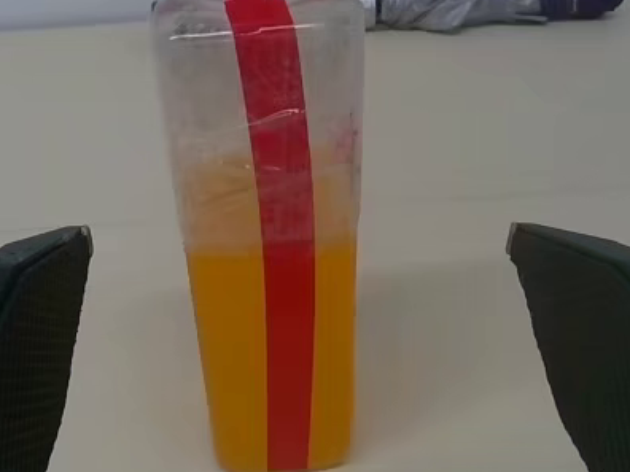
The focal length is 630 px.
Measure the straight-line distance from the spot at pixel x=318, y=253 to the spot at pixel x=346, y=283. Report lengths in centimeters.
Roughly 1.2 centimeters
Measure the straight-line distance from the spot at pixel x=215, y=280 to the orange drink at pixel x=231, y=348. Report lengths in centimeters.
Roughly 2.0 centimeters
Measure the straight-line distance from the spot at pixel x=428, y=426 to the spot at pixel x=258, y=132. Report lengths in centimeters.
Roughly 11.5 centimeters
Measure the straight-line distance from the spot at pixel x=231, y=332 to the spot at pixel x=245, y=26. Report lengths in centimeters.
Roughly 7.5 centimeters
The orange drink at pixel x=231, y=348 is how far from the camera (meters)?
Roughly 0.160 meters
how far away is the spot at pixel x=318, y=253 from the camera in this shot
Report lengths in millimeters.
Roughly 150 millimeters
